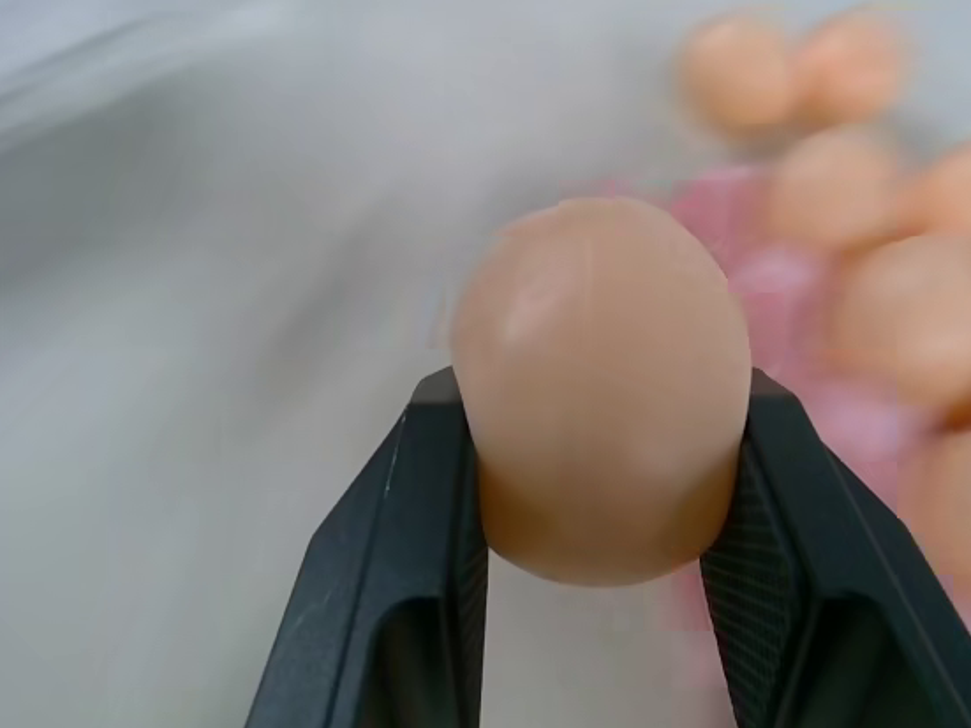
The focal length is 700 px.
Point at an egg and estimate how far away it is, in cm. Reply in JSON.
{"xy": [600, 346], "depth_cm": 6.7}
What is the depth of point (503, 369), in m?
0.069
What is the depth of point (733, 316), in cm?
7.5
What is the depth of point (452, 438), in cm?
7.0
